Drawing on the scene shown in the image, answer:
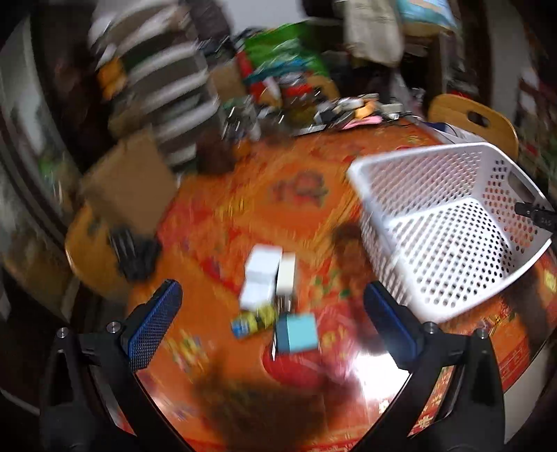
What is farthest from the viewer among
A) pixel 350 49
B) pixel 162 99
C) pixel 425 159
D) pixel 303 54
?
pixel 303 54

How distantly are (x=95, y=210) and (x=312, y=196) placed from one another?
1.644ft

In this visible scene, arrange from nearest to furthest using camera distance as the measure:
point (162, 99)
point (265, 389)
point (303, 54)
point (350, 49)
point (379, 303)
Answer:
point (379, 303)
point (265, 389)
point (162, 99)
point (350, 49)
point (303, 54)

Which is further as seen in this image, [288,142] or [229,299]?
[288,142]

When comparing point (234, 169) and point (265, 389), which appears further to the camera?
point (234, 169)

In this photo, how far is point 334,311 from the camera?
0.865 feet

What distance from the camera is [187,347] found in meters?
0.267

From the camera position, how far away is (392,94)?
0.746 meters

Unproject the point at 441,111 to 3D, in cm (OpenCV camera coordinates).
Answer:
(66.3, -42.5, 56.1)

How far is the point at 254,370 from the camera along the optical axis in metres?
0.229

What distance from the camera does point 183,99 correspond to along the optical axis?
0.521m

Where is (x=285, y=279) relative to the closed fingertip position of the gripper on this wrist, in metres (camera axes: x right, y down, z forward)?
(0.017, 0.044, 0.144)

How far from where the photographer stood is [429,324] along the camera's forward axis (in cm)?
6.4

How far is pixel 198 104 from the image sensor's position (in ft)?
1.814

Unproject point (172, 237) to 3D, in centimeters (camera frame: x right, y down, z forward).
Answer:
(-23.4, 4.1, 45.8)

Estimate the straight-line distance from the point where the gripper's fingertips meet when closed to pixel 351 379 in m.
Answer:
0.195

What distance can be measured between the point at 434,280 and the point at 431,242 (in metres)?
0.068

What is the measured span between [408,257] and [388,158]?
0.482ft

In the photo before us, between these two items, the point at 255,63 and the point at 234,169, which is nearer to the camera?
the point at 234,169

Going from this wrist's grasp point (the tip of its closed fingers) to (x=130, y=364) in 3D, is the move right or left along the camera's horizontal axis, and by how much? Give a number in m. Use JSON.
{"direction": "left", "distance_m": 0.052}

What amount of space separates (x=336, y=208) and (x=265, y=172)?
0.226 m

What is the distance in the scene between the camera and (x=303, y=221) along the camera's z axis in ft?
1.290

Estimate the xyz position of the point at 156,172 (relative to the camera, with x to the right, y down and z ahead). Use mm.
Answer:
(-291, -119, 471)

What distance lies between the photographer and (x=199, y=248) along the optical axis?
0.412m

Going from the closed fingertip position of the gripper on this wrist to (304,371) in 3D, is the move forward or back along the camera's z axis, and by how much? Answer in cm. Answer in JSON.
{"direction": "forward", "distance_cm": 8.6}

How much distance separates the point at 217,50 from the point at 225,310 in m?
1.028

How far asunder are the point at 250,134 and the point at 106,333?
0.683 metres
